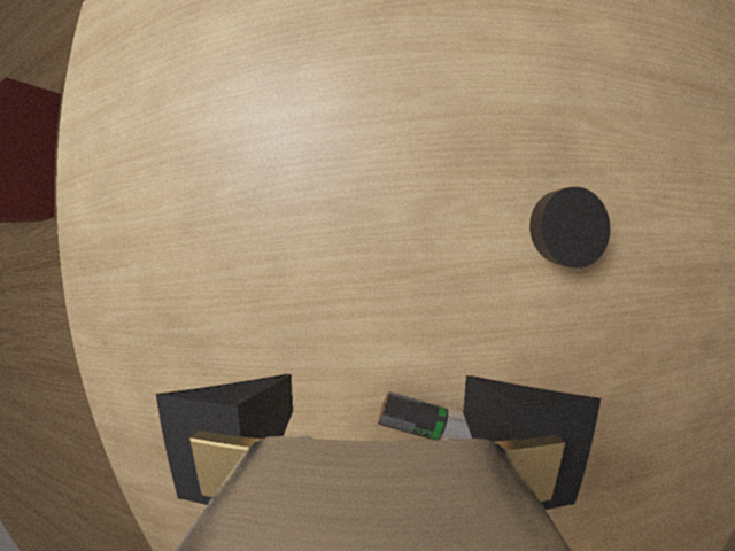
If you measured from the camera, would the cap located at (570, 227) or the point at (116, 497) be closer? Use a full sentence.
Depth-wise, of the cap located at (570, 227) and the point at (116, 497), the nearer is the cap located at (570, 227).
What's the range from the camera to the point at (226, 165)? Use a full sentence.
Looking through the camera, the point at (226, 165) is about 20.3 centimetres away.
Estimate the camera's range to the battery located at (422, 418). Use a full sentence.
The battery located at (422, 418) has a depth from the camera of 18.8 centimetres.
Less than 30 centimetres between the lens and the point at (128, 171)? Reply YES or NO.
YES
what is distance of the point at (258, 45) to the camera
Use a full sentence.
Looking through the camera, the point at (258, 45) is about 19.1 centimetres away.
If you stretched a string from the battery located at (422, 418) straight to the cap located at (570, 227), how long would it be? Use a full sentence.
The battery located at (422, 418) and the cap located at (570, 227) are 13.2 centimetres apart.
